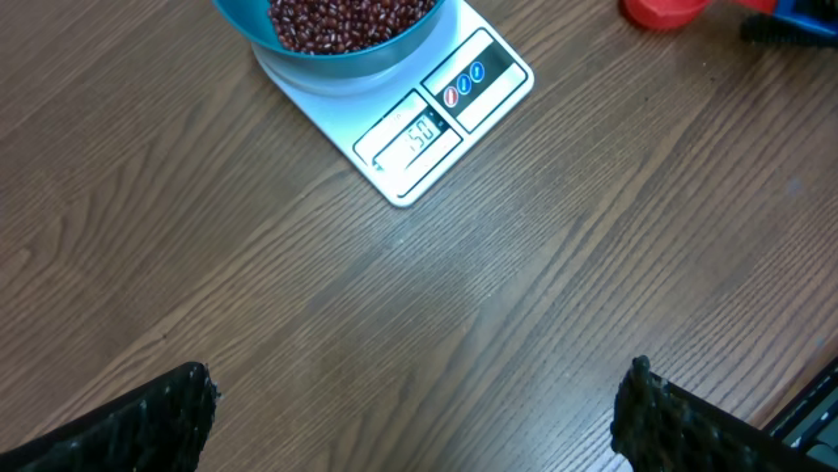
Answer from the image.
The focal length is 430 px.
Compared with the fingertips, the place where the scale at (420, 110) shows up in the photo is higher.
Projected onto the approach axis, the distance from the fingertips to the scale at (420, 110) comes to 26.7 cm.
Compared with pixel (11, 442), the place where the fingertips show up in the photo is higher.
